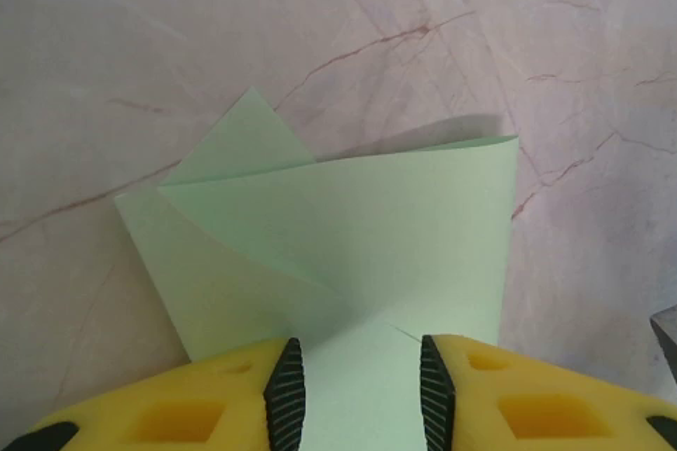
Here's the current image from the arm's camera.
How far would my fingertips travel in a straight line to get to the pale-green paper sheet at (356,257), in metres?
I estimate 0.018 metres.
